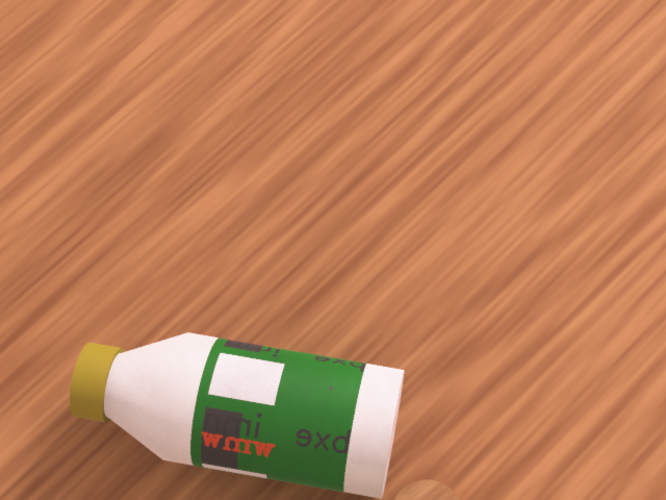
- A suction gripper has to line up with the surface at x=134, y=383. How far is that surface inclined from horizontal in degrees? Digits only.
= 27
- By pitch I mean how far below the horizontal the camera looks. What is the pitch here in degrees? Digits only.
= 72
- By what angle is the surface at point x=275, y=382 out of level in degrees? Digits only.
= 17
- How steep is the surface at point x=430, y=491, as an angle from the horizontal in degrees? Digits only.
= 0
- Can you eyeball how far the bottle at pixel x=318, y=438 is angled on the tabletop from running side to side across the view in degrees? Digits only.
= 11
